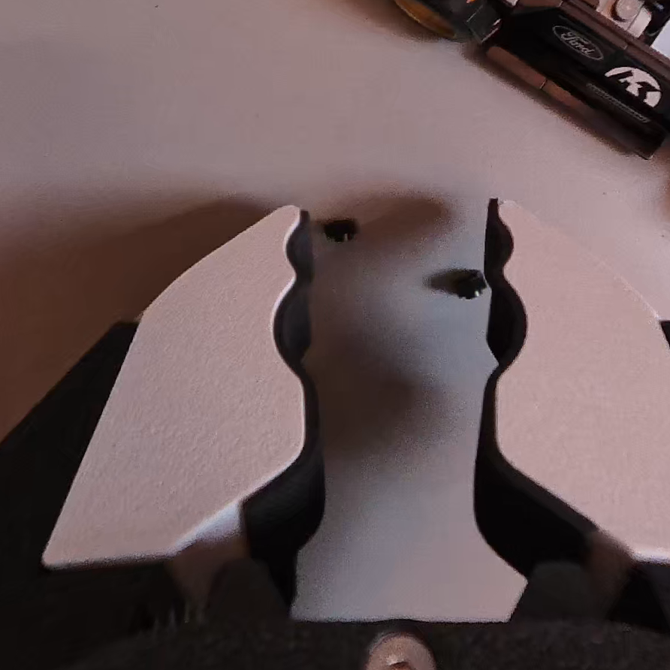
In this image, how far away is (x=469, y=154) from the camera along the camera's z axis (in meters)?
0.15

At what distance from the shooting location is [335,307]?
16.3cm

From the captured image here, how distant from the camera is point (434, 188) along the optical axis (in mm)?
150

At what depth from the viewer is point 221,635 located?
0.06m

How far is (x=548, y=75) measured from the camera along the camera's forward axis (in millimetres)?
134

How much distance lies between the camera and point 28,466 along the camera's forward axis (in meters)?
0.08

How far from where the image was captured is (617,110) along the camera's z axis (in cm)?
13.1

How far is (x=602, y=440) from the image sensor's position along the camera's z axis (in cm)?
7.4

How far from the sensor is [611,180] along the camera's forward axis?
144mm
